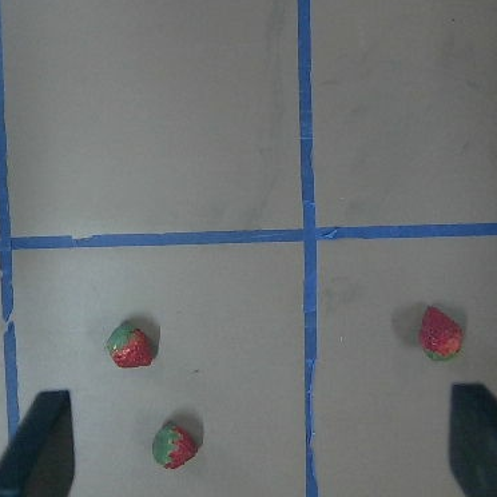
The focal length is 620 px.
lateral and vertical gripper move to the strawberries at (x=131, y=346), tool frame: 7.5 cm to the left, then 10.3 cm down.
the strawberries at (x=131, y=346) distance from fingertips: 32.8 cm.
